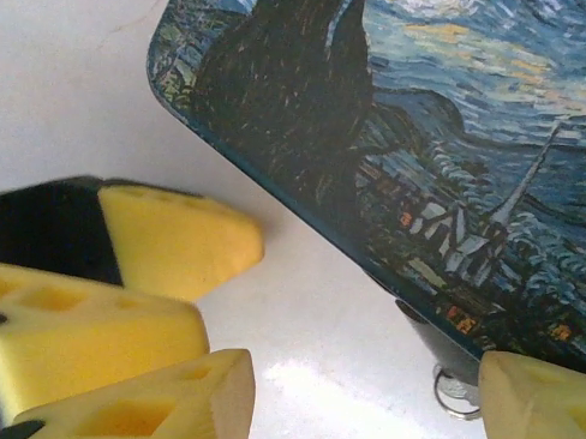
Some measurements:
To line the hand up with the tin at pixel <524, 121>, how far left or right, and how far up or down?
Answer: The offset is 2.7 centimeters right and 4.8 centimeters up.
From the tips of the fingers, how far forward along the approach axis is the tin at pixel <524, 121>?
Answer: About 1.4 centimeters along the axis.
